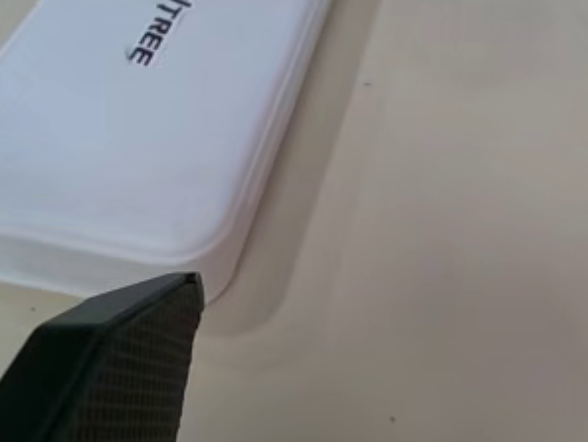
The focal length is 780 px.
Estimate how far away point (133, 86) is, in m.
0.211
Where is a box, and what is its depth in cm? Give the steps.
Position in the image: (147, 78)
Edge pixels: (7, 41), (281, 140)
Size in pixels = sqrt((281 - 7)^2 + (140 - 41)^2) = 291 px
True size ≈ 8.0 cm
Distance = focal length * true size / size in pixels = 780 * 8.0 / 291 = 21.4 cm
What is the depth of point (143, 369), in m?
0.082
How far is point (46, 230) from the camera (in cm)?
17.9
